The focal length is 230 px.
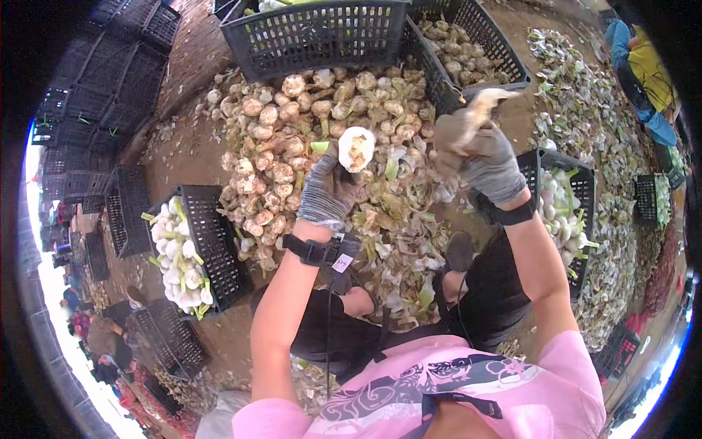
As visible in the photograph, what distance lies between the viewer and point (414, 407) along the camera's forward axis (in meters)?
0.194

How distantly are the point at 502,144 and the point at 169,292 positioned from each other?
3.247ft

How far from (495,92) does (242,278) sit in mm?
891

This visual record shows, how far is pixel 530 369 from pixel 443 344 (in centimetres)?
24.8

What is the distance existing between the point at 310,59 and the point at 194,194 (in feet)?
1.921

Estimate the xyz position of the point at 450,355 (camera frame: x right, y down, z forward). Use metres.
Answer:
(0.130, 0.190, 0.266)

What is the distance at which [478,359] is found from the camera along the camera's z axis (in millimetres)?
242

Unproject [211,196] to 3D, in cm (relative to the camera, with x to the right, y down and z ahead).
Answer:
(-55.6, -10.5, 69.7)

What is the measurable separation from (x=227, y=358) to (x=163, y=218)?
2.932 ft

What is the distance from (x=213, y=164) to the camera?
2.483ft

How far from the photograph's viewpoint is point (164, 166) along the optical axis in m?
0.800

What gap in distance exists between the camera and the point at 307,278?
31.3 cm

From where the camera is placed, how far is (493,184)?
229mm

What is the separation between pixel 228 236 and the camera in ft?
2.458

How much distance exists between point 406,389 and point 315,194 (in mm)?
278

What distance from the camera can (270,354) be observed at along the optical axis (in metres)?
0.261

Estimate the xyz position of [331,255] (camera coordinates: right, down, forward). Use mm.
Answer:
(-43, 45, 322)

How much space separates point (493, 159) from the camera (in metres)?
0.201
